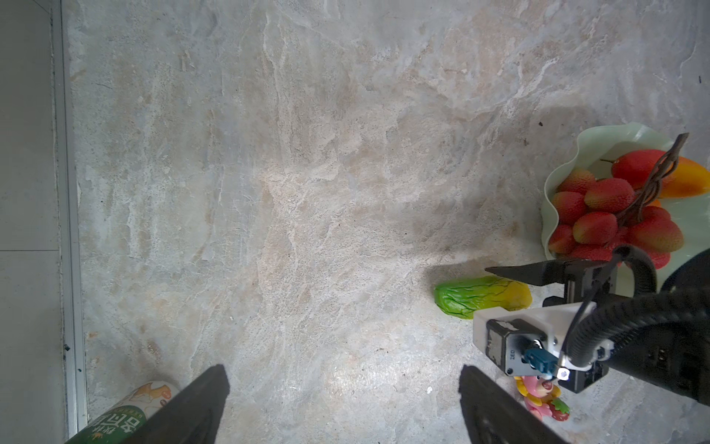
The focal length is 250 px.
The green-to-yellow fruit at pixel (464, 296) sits eleven inches from the gripper's fingertips.
